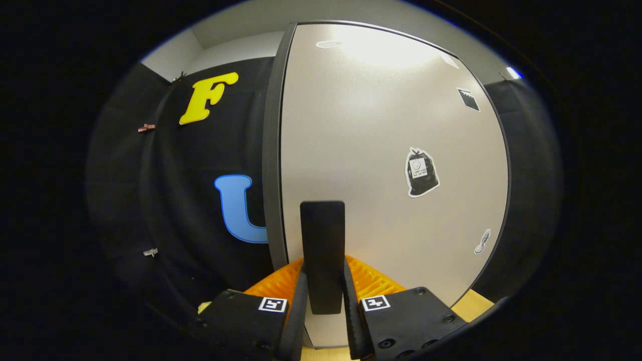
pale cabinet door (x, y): column 380, row 150
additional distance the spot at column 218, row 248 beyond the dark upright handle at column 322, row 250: 0.416 meters.
